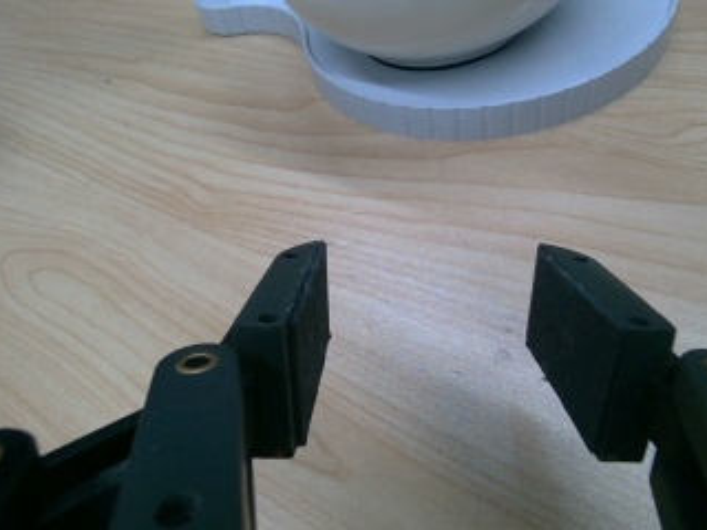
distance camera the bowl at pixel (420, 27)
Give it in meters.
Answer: About 0.160 m from the camera.
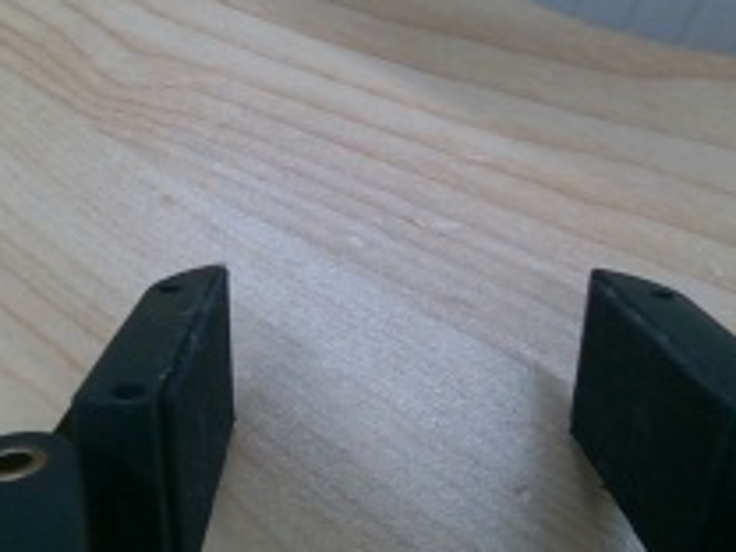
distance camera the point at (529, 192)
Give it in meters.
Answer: About 0.129 m from the camera.
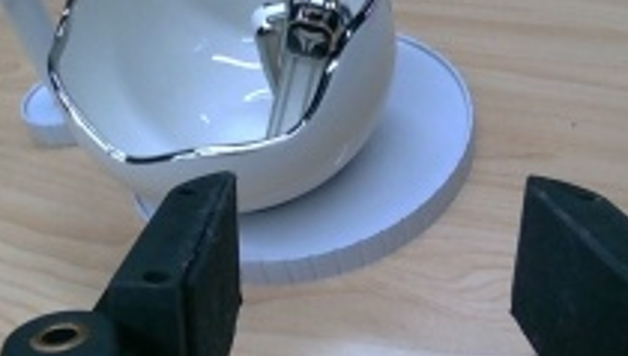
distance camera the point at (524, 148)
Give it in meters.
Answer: About 0.297 m from the camera.
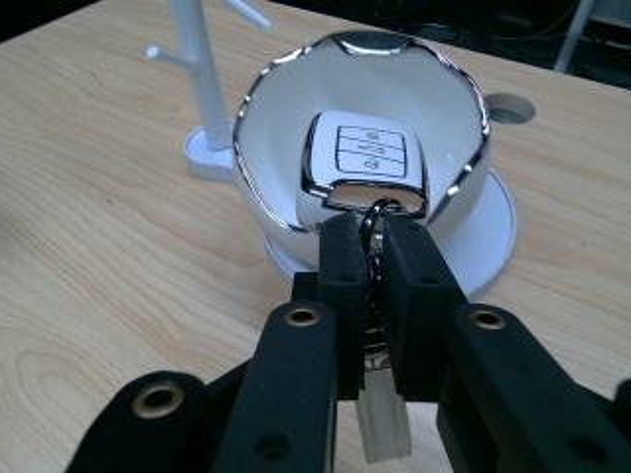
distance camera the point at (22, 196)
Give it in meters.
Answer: About 0.339 m from the camera.
